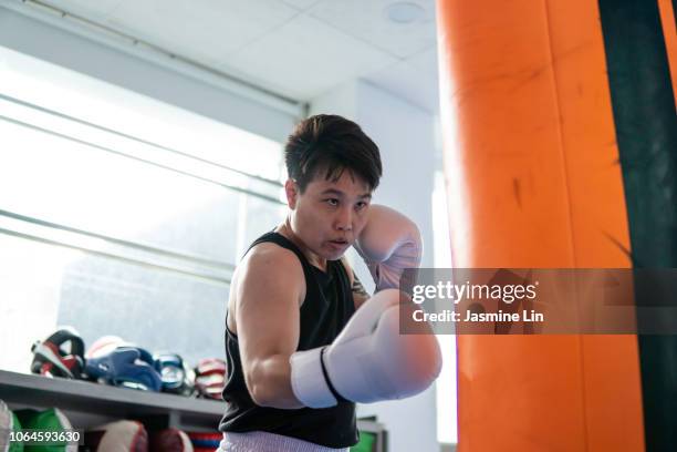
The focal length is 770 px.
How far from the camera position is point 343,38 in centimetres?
362

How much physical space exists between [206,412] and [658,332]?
2134 millimetres

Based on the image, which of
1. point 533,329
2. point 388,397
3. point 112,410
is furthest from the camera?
point 112,410

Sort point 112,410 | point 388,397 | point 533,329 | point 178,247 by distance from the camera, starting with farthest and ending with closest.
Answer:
point 178,247 > point 112,410 > point 533,329 > point 388,397

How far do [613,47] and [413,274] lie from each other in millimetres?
622

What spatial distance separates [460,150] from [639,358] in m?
0.45

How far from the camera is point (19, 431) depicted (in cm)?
242

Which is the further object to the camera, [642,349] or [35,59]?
[35,59]

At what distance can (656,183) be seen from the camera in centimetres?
119

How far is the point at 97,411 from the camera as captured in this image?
3.01 m

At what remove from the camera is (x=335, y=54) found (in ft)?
12.3

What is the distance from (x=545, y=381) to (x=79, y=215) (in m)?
2.64

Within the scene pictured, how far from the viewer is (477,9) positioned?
1.36 m

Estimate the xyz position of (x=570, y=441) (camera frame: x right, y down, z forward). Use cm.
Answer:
(33, 31, 109)

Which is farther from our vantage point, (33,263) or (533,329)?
(33,263)

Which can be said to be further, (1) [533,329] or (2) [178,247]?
(2) [178,247]

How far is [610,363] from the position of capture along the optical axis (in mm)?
1107

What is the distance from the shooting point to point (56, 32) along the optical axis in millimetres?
3412

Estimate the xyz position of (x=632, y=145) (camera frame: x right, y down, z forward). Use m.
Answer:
(0.46, -0.13, 1.21)

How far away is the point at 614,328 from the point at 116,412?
2.38 meters

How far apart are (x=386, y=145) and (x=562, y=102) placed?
9.11 ft

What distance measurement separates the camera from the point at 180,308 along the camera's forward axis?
3.57 meters

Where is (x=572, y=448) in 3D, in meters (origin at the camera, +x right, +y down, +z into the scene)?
(0.33, 0.32, 1.09)
